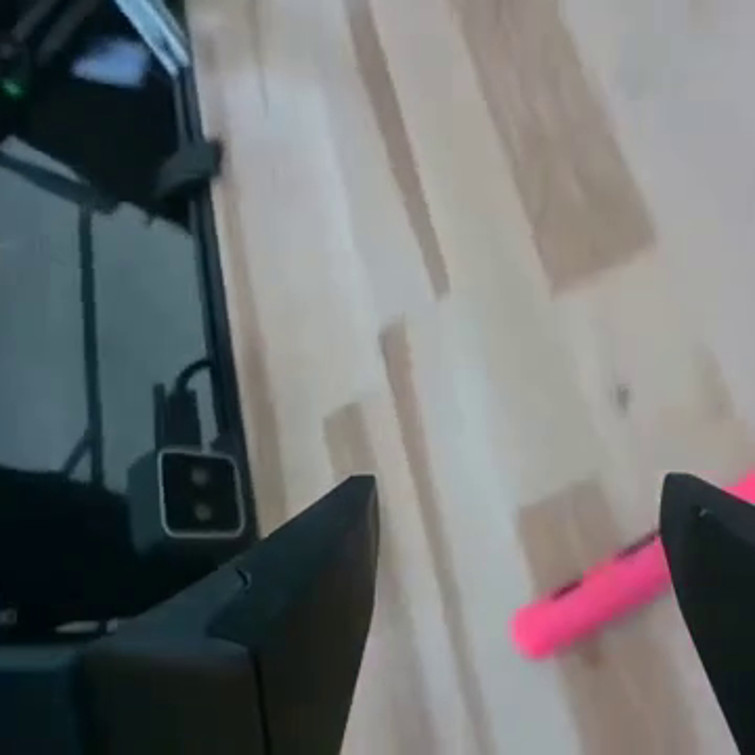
Query: What lateral and vertical jog brings the TCP onto the line toward the marker at x=617, y=588 in mm?
Result: 42 millimetres to the right / 87 millimetres down
Query: tcp to the marker at x=617, y=588 along the approach axis, how far
(in mm)
Result: 90 millimetres
